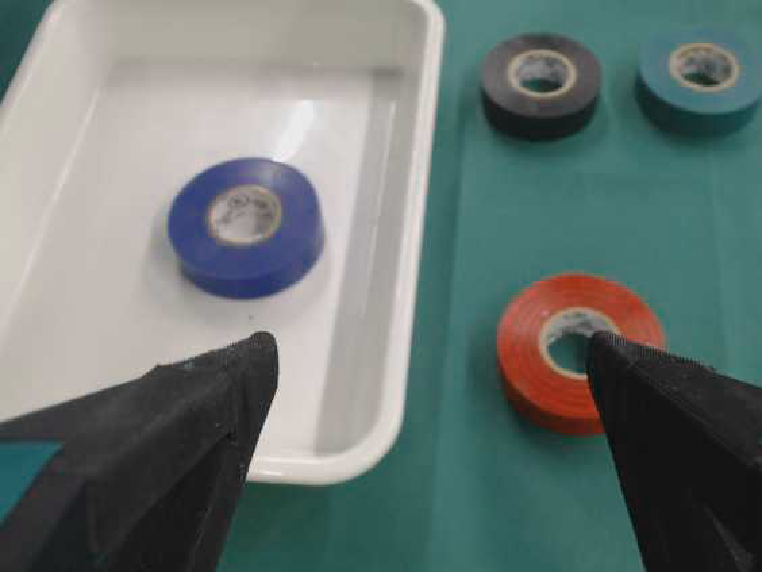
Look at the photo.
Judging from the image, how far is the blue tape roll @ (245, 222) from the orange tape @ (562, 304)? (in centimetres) Roughly 16.5 cm.
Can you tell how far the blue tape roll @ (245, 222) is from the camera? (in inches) The camera is 17.1 in from the blue tape roll @ (245, 222).
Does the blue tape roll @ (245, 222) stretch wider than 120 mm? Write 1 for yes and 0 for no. 0
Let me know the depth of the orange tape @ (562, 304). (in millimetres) 392 mm from the camera.
